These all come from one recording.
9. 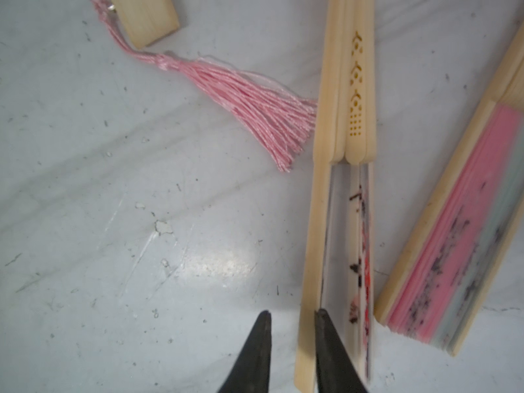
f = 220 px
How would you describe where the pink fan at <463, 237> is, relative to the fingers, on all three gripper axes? 7.6 cm right; 2.7 cm up; 2.0 cm forward
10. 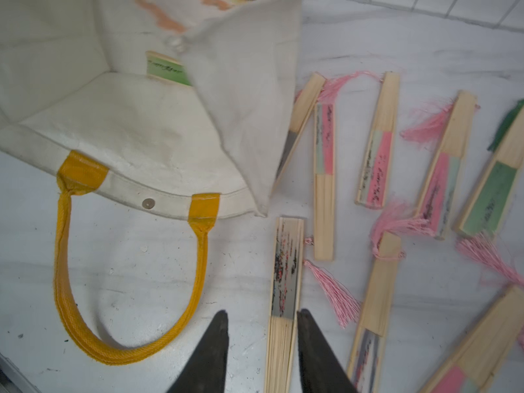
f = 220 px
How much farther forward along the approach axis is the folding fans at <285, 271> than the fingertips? around 13.1 cm
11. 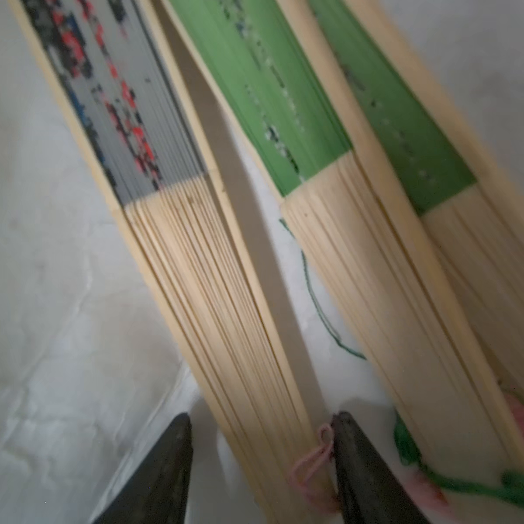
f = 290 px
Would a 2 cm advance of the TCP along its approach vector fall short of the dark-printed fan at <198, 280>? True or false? false
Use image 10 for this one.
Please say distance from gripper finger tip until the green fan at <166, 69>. around 34.8 cm
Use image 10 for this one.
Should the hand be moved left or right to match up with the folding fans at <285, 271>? right
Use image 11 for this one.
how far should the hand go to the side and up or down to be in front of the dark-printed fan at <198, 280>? 1.9 cm left; 4.7 cm up
